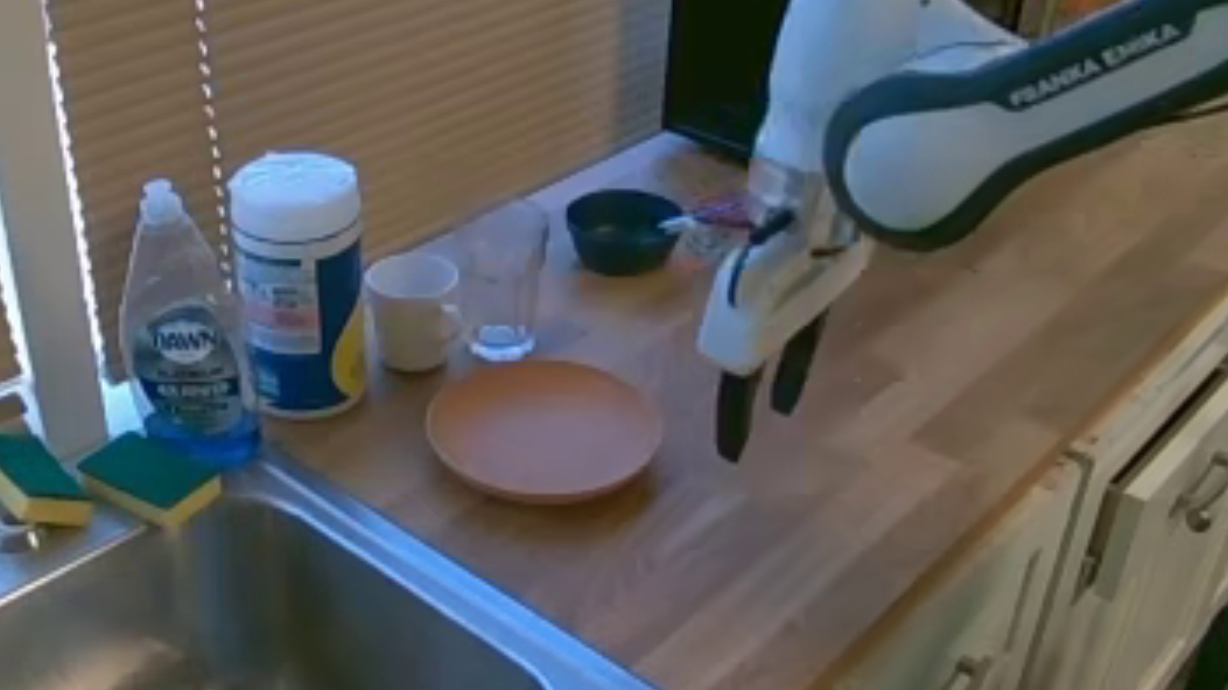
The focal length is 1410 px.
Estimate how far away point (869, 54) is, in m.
0.844
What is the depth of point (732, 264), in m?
0.876
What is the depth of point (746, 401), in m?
0.962
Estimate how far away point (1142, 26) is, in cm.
68.5
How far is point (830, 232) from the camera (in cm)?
90.4
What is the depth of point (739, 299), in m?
0.890
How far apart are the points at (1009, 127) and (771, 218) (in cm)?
19.3
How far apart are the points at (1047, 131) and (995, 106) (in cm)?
2.8
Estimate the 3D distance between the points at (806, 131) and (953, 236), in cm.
14.1
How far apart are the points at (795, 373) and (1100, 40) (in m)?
0.393
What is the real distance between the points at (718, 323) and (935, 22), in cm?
22.2
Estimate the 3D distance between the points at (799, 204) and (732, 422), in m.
0.167
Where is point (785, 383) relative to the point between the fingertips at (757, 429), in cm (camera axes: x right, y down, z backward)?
2.5, -3.3, -1.8
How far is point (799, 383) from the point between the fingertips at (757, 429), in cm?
4.8
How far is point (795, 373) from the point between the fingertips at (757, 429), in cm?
5.2
